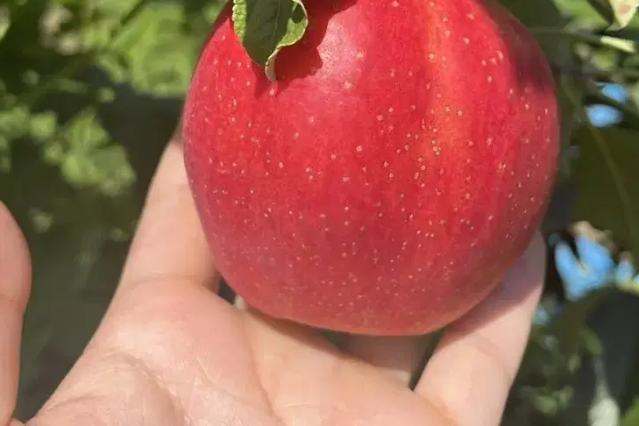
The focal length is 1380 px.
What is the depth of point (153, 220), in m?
0.366
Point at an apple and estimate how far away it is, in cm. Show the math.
Pixel: (372, 152)
Edges: (223, 275), (525, 28)
Apparent span = sqrt((525 - 223)^2 + (275 - 28)^2) = 390 px
Physical span: about 7.8 cm
Distance = focal length * physical span / apparent span = 1380 * 7.8 / 390 = 27.6 cm
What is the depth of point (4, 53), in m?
0.412
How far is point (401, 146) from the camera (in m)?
0.271
